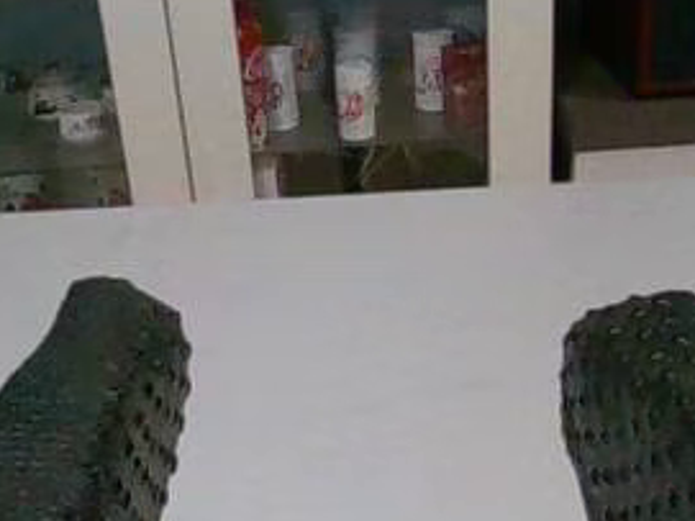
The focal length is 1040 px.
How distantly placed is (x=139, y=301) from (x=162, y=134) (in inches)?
37.45

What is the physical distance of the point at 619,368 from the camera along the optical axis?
92mm

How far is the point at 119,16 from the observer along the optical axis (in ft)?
3.20

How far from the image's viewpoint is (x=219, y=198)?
1048 mm

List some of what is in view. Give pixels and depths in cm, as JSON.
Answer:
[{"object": "white cabinet", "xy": [178, 29], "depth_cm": 98.1}]

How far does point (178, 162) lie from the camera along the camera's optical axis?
1035mm

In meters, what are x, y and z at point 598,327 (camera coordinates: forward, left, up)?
(0.100, -0.024, -0.006)

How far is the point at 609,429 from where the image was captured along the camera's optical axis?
97 mm

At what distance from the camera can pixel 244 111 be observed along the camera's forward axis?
1015 millimetres

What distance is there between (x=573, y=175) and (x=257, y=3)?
354mm

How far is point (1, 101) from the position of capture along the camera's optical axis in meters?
1.03

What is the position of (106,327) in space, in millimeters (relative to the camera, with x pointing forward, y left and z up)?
(90, 21, -6)

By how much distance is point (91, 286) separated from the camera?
0.10m
